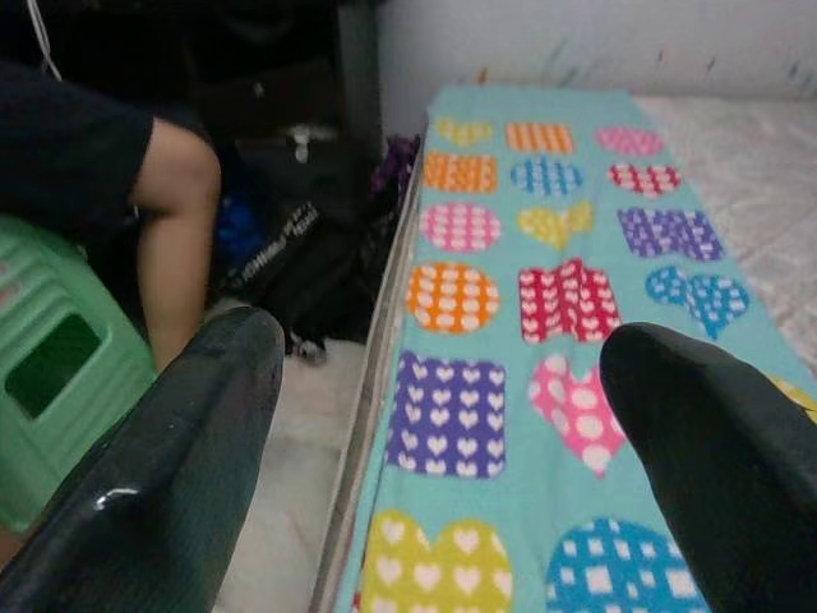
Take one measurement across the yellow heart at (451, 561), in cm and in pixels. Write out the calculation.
Physical size ≈ 11.3 cm
Edges: (365, 561), (508, 561)
Size in the image = 508 - 365 = 143 px
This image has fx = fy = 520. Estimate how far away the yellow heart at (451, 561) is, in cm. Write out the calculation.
Depth = focal length * physical size / size in the image = 520 * 11.3 / 143 = 41.1 cm
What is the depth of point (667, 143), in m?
1.038
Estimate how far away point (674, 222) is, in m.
0.804
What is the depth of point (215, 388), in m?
0.070
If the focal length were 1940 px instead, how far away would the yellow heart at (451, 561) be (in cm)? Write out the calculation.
Depth = focal length * physical size / size in the image = 1940 * 11.3 / 143 = 153.3 cm
